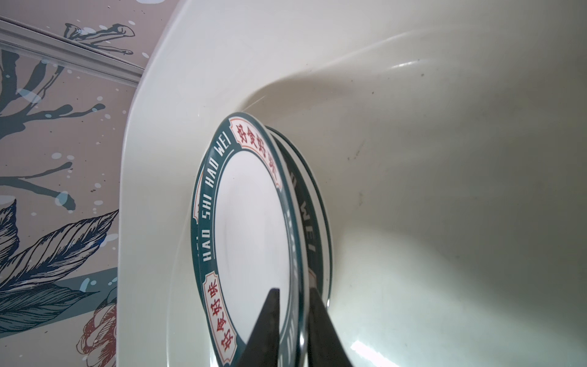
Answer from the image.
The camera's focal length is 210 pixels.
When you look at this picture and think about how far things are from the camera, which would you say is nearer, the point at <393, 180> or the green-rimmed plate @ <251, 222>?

The point at <393, 180>.

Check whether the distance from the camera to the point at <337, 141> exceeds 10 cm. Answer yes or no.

Yes.

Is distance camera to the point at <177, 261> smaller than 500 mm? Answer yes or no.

Yes.

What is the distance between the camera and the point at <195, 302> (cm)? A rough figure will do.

25 cm.

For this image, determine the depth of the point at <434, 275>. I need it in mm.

101 mm.

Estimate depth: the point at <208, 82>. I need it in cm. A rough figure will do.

15 cm.

